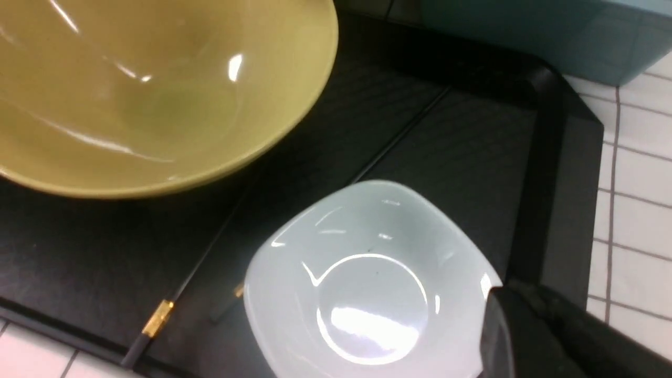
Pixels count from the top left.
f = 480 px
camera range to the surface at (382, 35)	38.9cm
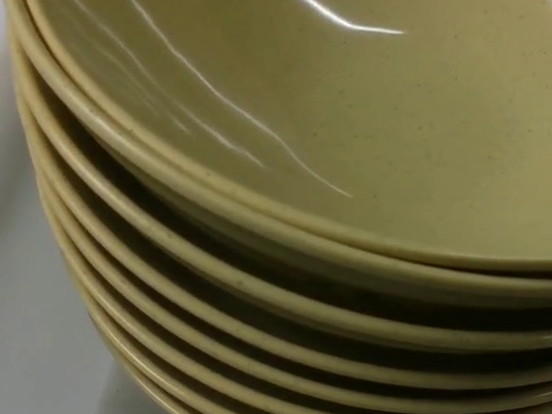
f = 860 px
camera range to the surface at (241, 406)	23.2cm
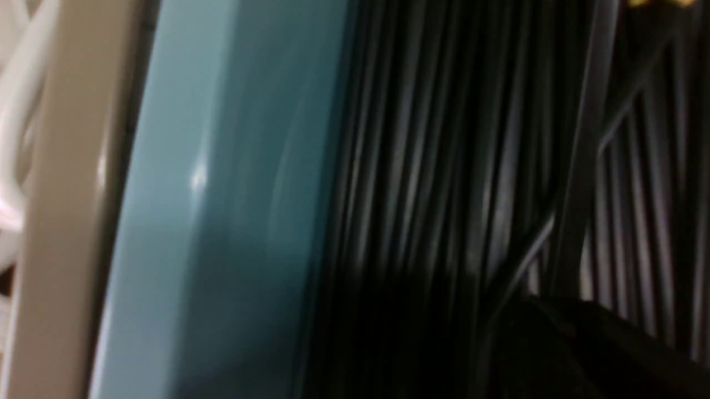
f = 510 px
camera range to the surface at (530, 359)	8.9cm
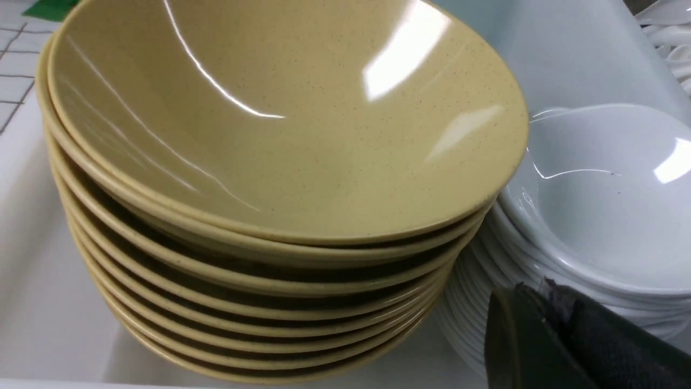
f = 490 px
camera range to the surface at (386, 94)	31.0cm
